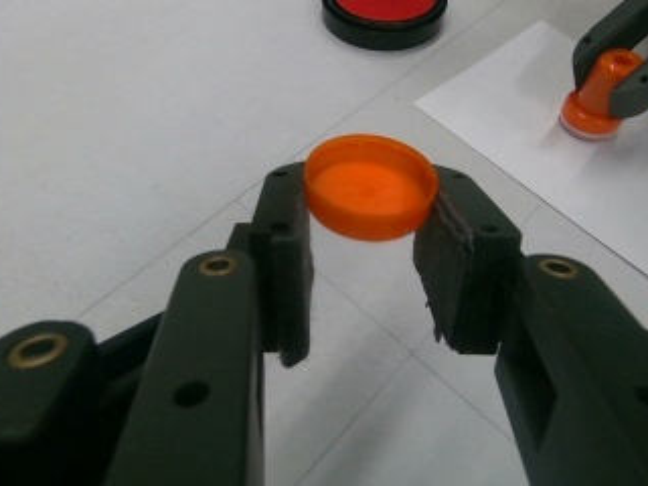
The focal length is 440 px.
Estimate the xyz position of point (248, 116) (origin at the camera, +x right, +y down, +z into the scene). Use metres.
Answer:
(-0.036, -0.059, 0.208)

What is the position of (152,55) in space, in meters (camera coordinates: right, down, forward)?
(-0.089, -0.098, 0.231)

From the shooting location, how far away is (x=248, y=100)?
214 millimetres

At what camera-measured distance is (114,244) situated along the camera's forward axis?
0.171m

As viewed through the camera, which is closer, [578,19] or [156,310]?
[156,310]

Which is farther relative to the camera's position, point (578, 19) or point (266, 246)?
point (578, 19)

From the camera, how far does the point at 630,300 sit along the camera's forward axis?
157mm

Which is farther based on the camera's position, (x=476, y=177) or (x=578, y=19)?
(x=578, y=19)

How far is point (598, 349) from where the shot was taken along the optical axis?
0.059 metres

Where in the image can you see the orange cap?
(371, 185)

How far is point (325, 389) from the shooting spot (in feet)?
0.465

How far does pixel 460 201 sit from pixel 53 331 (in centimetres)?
7.8

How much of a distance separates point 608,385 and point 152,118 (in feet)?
0.678

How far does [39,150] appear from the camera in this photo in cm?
19.7

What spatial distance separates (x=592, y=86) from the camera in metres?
0.182

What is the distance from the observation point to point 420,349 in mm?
149

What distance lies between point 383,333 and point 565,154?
120mm

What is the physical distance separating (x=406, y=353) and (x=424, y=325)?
1.3 centimetres
